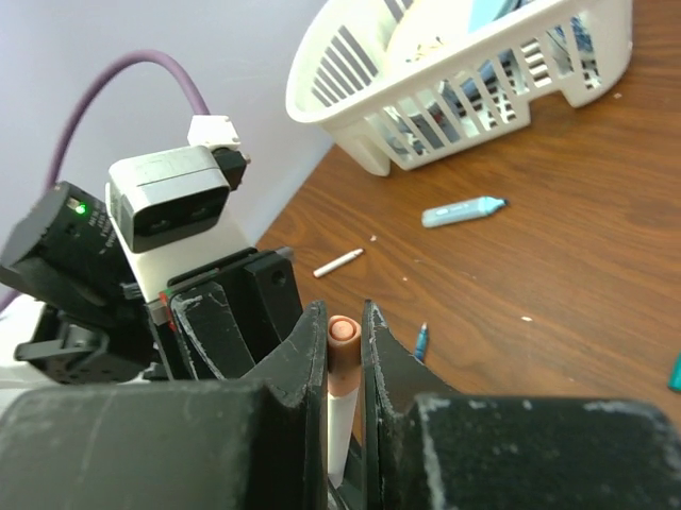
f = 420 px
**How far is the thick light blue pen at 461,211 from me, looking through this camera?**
19.0 inches

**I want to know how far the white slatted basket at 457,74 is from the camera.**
16.7 inches

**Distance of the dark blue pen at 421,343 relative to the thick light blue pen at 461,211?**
6.2 inches

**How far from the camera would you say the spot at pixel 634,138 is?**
16.4 inches

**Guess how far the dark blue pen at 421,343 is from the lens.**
17.5 inches

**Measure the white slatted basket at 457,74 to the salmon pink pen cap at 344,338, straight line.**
15.0 inches

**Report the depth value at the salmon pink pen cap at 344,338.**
5.1 inches

